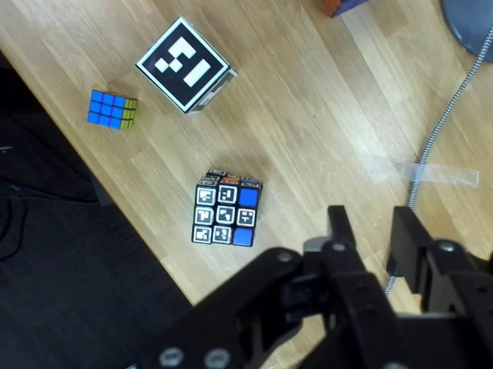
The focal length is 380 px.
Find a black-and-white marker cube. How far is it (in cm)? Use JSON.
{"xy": [183, 66], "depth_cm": 30.5}
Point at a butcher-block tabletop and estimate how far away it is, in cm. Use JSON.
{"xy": [314, 132], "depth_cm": 37.6}
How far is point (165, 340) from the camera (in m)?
0.086
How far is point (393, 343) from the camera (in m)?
0.076
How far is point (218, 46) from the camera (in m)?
0.354
